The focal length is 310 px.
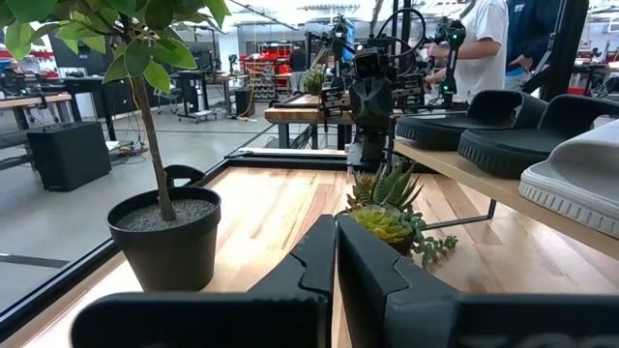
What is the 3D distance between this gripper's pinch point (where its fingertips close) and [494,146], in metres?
0.226

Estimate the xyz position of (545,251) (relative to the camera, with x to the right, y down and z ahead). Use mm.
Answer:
(321, 103, 424)

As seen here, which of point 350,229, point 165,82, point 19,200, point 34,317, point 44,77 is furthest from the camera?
point 44,77

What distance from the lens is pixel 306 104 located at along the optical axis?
6.648ft

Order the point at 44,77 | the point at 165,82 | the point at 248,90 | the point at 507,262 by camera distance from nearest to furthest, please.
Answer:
1. the point at 165,82
2. the point at 507,262
3. the point at 44,77
4. the point at 248,90

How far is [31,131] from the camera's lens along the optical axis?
2794 millimetres

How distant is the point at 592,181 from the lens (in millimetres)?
207

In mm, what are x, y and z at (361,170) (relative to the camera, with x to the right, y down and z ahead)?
(117, -15, 745)

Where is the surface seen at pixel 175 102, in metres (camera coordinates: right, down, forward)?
(-2.359, -1.281, 5.398)

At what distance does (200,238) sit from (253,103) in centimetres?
522.9

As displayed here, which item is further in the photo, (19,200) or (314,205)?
(19,200)

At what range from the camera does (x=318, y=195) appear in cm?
62.6

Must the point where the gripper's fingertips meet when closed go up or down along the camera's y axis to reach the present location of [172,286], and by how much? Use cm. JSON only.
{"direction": "down", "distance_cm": 10.3}

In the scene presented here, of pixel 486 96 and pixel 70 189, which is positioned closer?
pixel 486 96

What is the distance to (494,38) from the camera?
175.8 centimetres

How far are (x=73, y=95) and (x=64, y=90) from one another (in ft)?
0.430

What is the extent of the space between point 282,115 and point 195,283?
1541 millimetres

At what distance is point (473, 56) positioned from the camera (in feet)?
5.965

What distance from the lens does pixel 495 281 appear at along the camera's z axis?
36.8 centimetres

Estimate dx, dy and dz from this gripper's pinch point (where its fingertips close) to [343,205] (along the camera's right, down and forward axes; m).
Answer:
(0.049, 0.034, 0.470)

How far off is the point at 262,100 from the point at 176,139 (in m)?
1.541

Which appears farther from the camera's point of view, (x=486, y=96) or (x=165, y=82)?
(x=486, y=96)

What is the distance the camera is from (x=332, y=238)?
8.5 cm

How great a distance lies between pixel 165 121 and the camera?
5.281 meters

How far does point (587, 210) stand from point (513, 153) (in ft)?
0.336

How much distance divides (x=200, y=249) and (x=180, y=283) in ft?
0.150

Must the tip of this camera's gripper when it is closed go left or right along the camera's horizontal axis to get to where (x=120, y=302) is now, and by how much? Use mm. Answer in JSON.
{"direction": "left", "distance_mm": 31}
